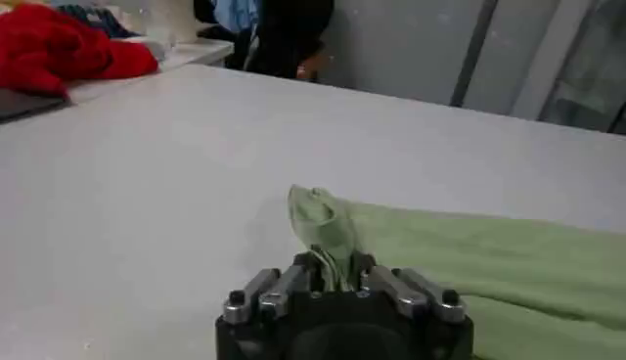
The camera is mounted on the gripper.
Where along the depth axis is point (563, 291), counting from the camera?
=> The z-distance from the camera to point (563, 291) is 8.4 in.
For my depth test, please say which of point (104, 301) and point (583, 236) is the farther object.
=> In this photo, of point (104, 301) and point (583, 236), the more distant one is point (583, 236).
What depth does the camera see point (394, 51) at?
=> The distance between the lens and point (394, 51) is 68.0 in.
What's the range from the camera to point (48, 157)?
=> The distance between the lens and point (48, 157) is 11.8 in.
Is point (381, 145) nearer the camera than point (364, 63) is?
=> yes
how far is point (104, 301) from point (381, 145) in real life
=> The 3D distance between point (381, 145) and point (104, 301) comes to 12.8 in.
